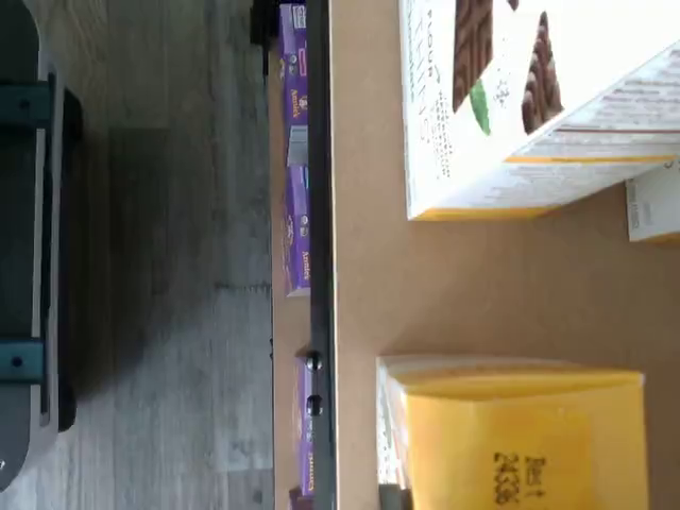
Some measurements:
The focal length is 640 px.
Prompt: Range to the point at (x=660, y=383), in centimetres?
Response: Roughly 26.3 cm.

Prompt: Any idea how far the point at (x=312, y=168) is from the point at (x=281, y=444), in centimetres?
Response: My estimate is 66.0 cm.

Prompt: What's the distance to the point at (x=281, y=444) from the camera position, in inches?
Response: 35.1 in.

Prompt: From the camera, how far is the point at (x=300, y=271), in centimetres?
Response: 71.1 cm or so.

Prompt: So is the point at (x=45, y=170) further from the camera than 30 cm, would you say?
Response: yes

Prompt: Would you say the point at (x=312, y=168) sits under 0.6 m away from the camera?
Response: yes

